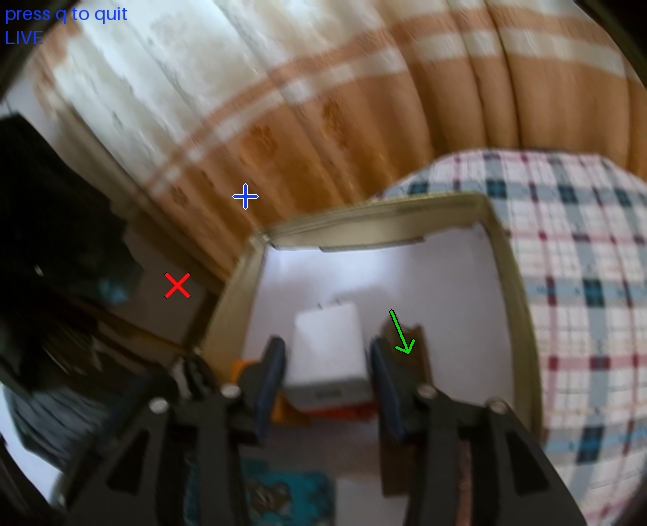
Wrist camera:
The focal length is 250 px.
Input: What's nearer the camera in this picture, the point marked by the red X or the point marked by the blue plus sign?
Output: the point marked by the blue plus sign
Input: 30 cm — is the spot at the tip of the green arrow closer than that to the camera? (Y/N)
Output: Y
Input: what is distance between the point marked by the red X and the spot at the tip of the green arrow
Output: about 129.2 cm
